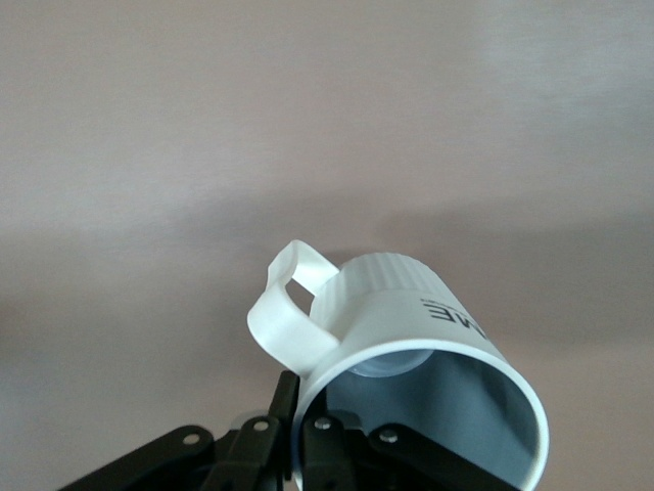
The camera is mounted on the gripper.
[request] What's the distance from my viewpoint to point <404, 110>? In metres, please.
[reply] 0.244 m.
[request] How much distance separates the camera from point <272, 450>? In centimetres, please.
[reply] 10.4 cm.
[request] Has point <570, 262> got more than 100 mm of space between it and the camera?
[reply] Yes.
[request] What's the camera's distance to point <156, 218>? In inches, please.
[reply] 11.5 in.
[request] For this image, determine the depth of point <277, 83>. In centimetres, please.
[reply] 25.3 cm.
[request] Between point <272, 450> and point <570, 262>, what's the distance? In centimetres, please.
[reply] 22.1 cm.
